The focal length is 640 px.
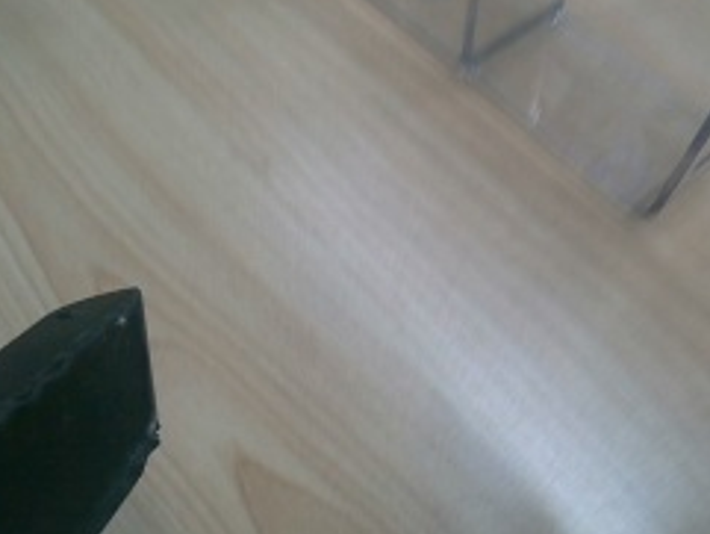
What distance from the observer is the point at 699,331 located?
0.558 ft

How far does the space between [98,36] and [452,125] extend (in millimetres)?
134

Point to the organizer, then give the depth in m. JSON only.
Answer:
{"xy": [596, 54], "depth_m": 0.220}

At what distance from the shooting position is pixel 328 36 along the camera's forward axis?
232 mm

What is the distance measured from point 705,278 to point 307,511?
0.127 m

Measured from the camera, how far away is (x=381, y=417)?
0.166 meters

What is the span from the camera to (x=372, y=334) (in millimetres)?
177

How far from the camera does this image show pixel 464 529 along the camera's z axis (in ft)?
0.498

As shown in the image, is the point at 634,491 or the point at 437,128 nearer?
the point at 634,491

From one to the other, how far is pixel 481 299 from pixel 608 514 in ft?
0.210

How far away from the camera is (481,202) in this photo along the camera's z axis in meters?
0.195

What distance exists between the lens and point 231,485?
0.528 ft

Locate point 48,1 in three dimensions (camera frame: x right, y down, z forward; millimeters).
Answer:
(-116, -101, 250)

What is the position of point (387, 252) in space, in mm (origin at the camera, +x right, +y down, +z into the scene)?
(10, -4, 189)

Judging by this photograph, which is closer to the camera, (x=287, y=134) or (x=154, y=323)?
(x=154, y=323)

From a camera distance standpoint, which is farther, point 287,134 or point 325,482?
point 287,134

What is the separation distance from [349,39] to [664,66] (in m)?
0.111

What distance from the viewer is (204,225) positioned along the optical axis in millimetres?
198
